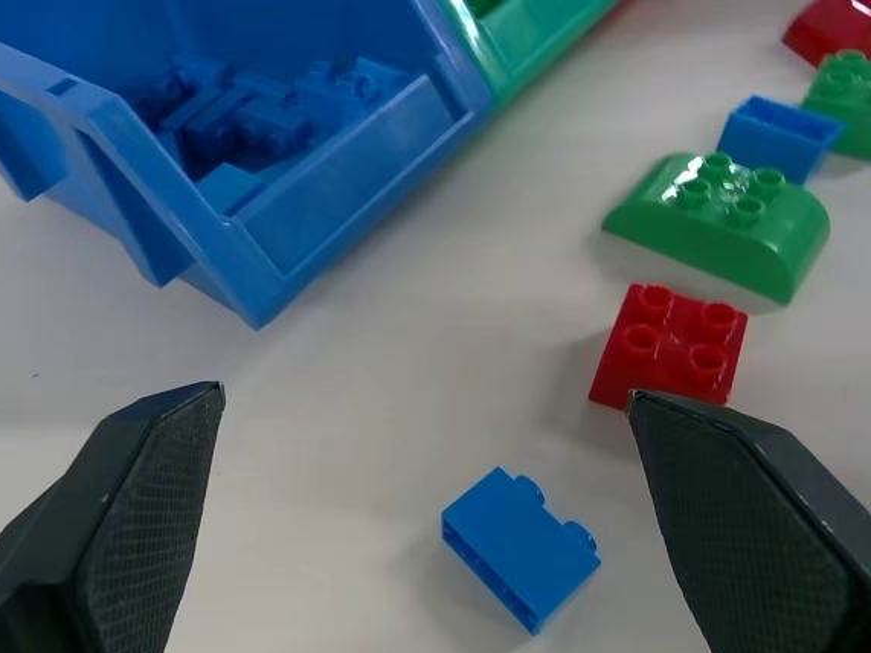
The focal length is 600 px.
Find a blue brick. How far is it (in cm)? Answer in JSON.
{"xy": [520, 546], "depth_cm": 13.1}
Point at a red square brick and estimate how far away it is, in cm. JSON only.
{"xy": [671, 348], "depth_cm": 15.8}
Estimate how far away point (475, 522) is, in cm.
13.6
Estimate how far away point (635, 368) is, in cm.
15.6
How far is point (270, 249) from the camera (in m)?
0.171
